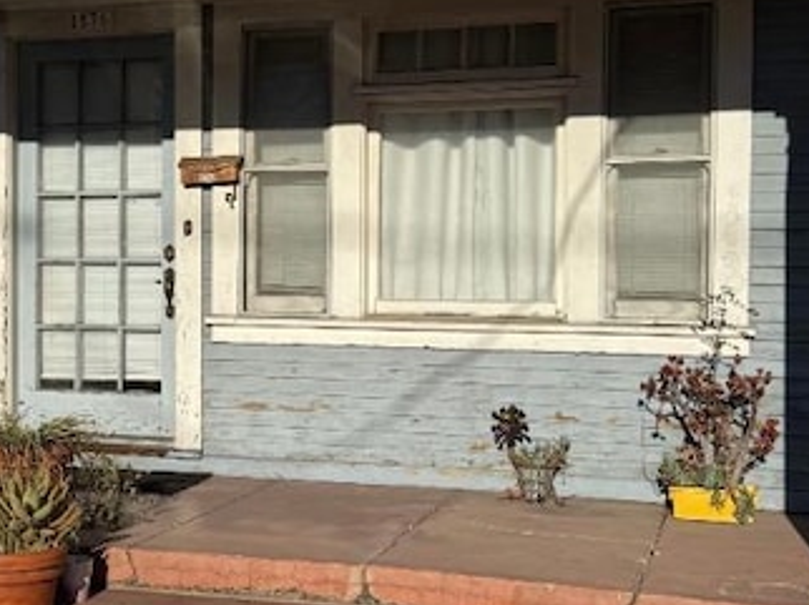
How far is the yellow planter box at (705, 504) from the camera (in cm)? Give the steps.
Edges: (666, 504), (756, 506)
True span: about 38.1 cm
Apparent span = sqrt((756 - 666)^2 + (506 - 504)^2) = 90 px
Focal length: about 1620 px
Distance = focal length * true span / apparent span = 1620 * 38.1 / 90 = 685.8 cm
